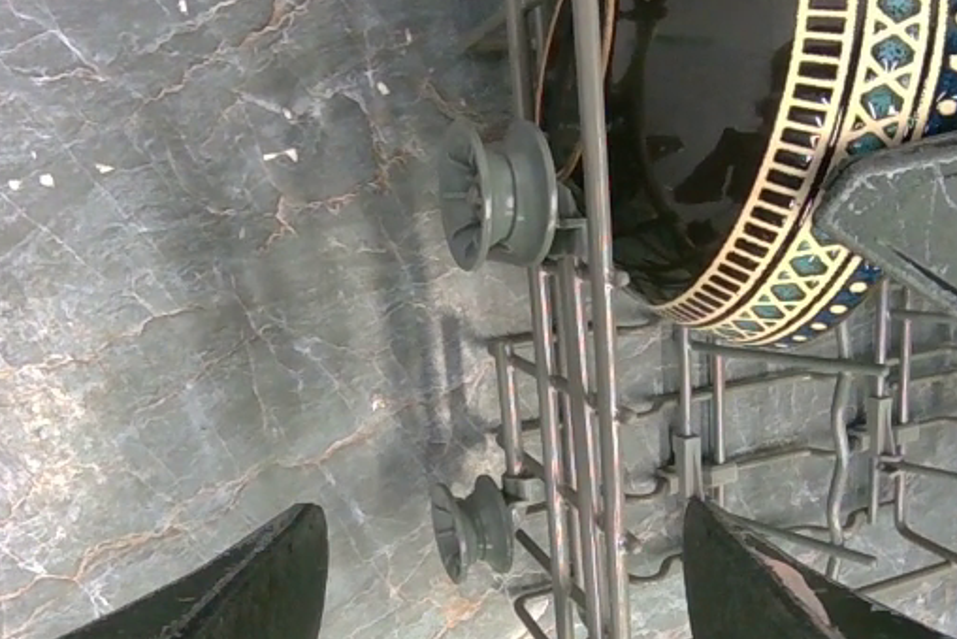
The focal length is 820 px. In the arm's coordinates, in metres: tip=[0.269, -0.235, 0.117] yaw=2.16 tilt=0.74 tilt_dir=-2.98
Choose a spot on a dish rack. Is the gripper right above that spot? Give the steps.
Dish rack: pixel (535, 229)
Spot straight below the gripper: (378, 409)
Offset right in the image ≈ 0.014 m
Offset up in the image ≈ 0.052 m
Image right, in the arm's axes = (cos(yaw), sin(yaw)) = (cos(2.16), sin(2.16)) = (-0.556, 0.831)
Image up, in the arm's axes = (-sin(yaw), cos(yaw)) = (-0.831, -0.556)
Move = offset right * image right + offset up * image up = 0.014 * (-0.556, 0.831) + 0.052 * (-0.831, -0.556) = (-0.051, -0.017) m
Target = tip + move = (0.269, -0.235) + (-0.051, -0.017) = (0.218, -0.252) m
Distance to move = sqrt((-0.051)^2 + (-0.017)^2) = 0.054 m
Lined up (within 0.02 m)? 0.054 >= 0.02, so no
